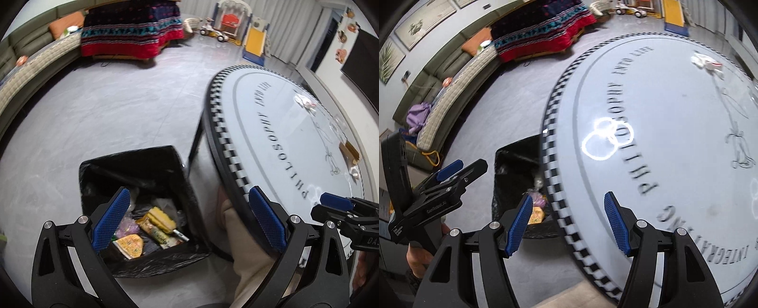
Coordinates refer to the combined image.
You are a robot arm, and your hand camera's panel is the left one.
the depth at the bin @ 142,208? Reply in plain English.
It's roughly 524 millimetres from the lens.
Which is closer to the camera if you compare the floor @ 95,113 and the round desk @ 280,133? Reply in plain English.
The round desk is in front.
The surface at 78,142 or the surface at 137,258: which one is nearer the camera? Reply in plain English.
The surface at 137,258 is closest.
